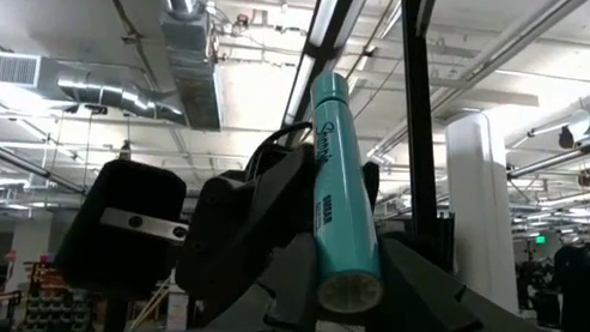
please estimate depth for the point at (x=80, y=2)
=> Looks like 2960 millimetres.
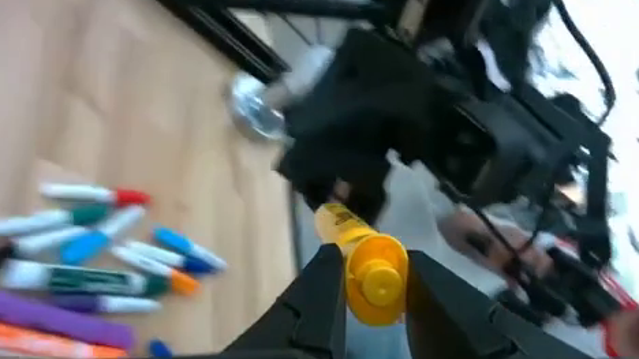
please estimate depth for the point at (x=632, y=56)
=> Looks like 3757 millimetres.
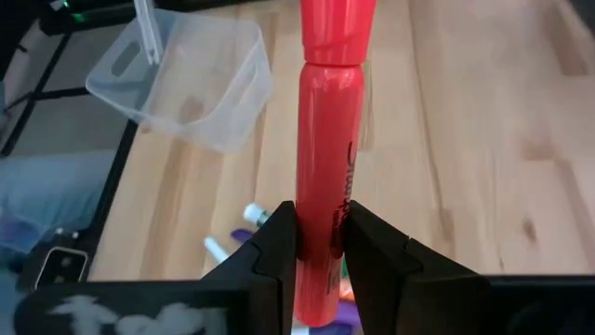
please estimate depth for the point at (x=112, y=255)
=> Looks like 340 millimetres.
